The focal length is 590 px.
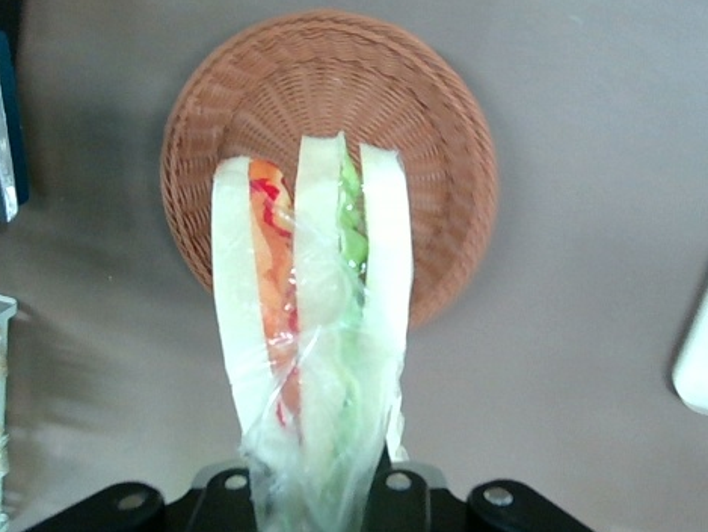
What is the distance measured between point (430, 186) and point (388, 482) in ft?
1.438

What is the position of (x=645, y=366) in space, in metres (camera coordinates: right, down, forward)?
(0.292, 0.101, 0.579)

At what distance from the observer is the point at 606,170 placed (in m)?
0.521

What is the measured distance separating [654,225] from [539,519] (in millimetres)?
502

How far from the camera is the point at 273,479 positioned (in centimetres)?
12.4

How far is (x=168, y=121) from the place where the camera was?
51.2 centimetres

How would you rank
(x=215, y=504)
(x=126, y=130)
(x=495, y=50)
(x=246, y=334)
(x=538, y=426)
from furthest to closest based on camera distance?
(x=538, y=426), (x=126, y=130), (x=495, y=50), (x=246, y=334), (x=215, y=504)

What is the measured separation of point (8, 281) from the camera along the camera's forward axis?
2.104 feet

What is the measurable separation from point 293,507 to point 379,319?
45 millimetres

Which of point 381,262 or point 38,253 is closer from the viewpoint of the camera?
point 381,262

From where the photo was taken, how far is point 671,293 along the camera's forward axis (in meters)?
0.551

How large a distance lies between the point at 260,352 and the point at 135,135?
1.624ft

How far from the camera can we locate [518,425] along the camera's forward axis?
2.035 ft

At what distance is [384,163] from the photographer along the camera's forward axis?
0.171m

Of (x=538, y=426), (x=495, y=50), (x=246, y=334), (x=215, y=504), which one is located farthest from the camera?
(x=538, y=426)

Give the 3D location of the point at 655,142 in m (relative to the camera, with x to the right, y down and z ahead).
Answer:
(0.270, -0.110, 0.508)

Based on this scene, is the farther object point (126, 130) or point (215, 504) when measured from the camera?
point (126, 130)

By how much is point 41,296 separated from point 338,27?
43.2 cm

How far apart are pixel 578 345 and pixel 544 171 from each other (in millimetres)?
181

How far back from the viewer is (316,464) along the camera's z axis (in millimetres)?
120

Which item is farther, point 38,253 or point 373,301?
point 38,253

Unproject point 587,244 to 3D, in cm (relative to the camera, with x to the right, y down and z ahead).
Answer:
(22.2, -2.1, 54.6)

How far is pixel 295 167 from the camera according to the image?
1.788 ft
